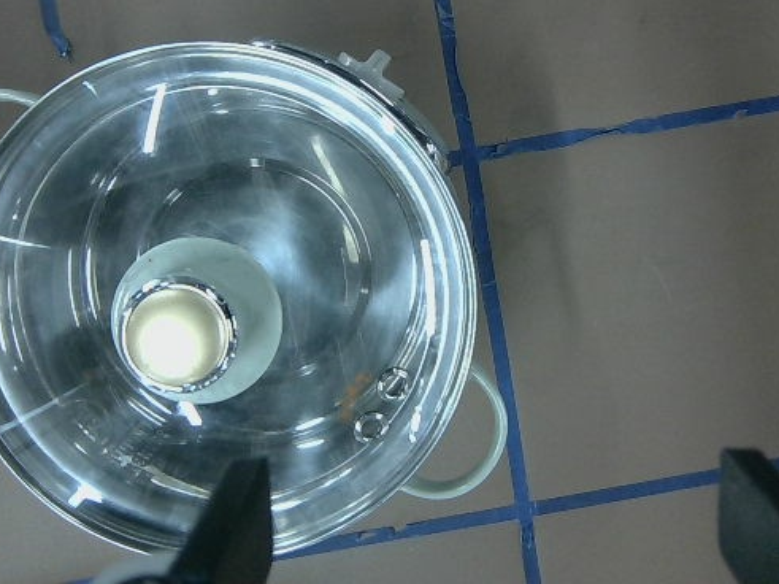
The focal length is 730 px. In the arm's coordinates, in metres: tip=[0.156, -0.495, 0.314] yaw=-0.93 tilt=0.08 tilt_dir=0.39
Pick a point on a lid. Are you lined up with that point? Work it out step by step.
Lid: pixel (249, 148)
Where the gripper would land: (454, 324)
Gap right in the picture ≈ -0.107 m
Gap up in the picture ≈ 0.087 m
Picture right, in the arm's axes = (cos(yaw), sin(yaw)) = (cos(-0.93), sin(-0.93)) = (0.598, -0.802)
Picture up, in the arm's axes = (-sin(yaw), cos(yaw)) = (0.802, 0.598)
Move = gap right · picture right + gap up · picture up = -0.107 · (0.598, -0.802) + 0.087 · (0.802, 0.598) = (0.006, 0.138) m
Target = tip + move = (0.156, -0.495) + (0.006, 0.138) = (0.162, -0.357) m
Length of the move = √(0.006² + 0.138²) = 0.138 m
Lined up (within 0.02 m)? 0.138 ≥ 0.02, so no
